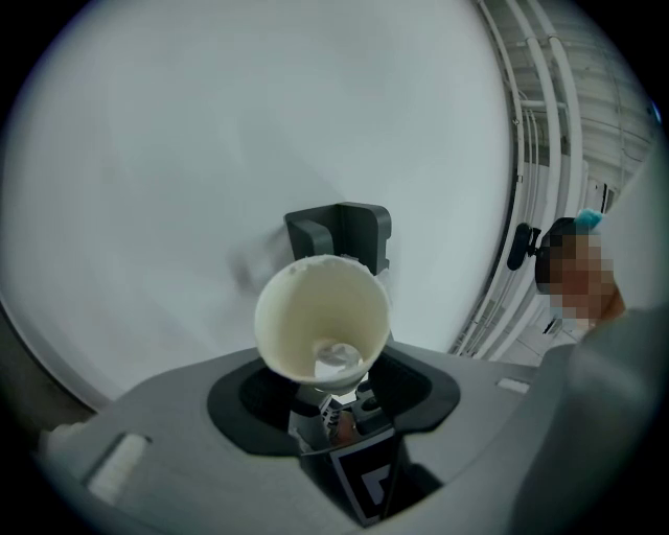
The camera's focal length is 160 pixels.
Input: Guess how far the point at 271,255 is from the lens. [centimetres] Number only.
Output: 22.4
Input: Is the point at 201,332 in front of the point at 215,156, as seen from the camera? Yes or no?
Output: no
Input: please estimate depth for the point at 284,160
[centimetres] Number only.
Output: 18.2
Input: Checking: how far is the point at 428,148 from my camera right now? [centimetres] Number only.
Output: 27.8
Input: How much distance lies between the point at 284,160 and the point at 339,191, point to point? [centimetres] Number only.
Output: 9.3
